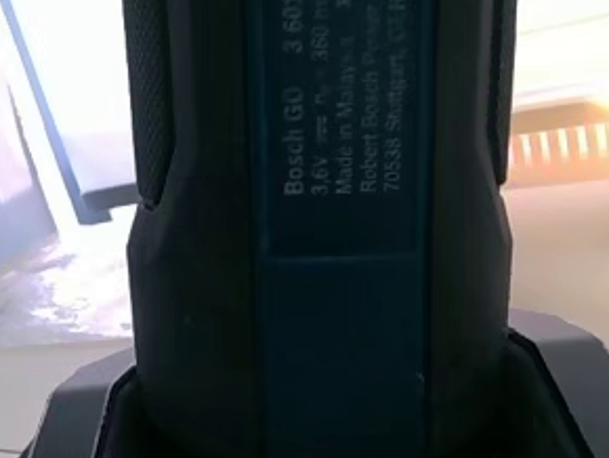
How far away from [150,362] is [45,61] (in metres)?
1.11

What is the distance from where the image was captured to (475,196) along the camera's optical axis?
6.9 centimetres

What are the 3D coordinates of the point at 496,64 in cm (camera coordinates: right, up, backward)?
(1.6, 1.3, -7.0)

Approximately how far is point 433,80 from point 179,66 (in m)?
0.02

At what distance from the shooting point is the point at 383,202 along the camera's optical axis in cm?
6.7

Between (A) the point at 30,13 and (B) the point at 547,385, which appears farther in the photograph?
(A) the point at 30,13

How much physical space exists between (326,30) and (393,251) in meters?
0.02

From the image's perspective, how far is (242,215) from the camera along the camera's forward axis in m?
0.07

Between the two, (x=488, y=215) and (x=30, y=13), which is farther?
(x=30, y=13)

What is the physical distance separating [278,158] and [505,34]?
0.072 ft

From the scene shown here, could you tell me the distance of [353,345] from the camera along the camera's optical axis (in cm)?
6.9

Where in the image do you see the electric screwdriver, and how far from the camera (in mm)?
(311,211), 67 mm

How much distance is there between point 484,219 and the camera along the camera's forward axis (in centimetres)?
7.1

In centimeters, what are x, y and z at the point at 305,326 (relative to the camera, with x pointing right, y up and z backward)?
(0.0, -0.8, -6.9)

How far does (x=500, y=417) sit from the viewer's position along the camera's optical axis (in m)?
0.08

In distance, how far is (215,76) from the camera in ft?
0.21

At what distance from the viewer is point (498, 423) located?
80 millimetres
